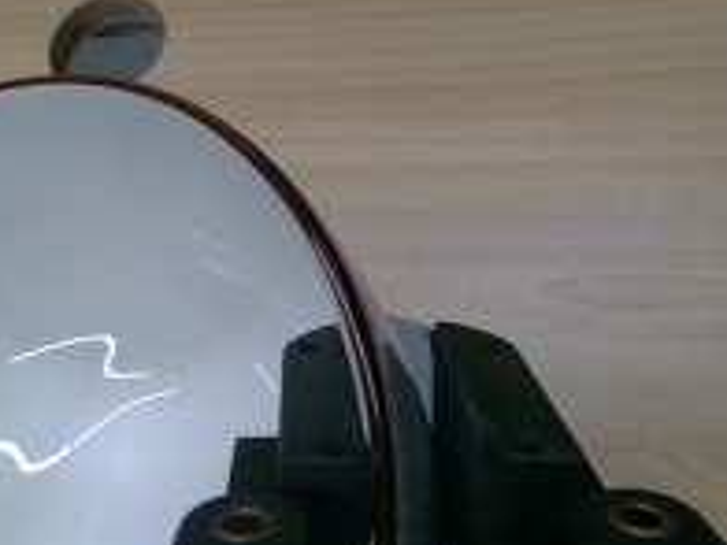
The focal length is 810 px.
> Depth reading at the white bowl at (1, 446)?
17.1 cm
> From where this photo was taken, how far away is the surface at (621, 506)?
7.2 cm
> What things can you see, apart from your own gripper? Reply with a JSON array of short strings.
["glossy white round dish with a brown rim", "light wood-grain surface", "round hole in the surface"]
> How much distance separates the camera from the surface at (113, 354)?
17.0 cm
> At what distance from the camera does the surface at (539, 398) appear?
8.6 cm
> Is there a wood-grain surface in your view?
Yes, there is a light wood-grain surface in view.
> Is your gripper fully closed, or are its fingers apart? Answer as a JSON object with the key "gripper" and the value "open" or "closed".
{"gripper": "open"}
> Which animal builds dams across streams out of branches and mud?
The beaver
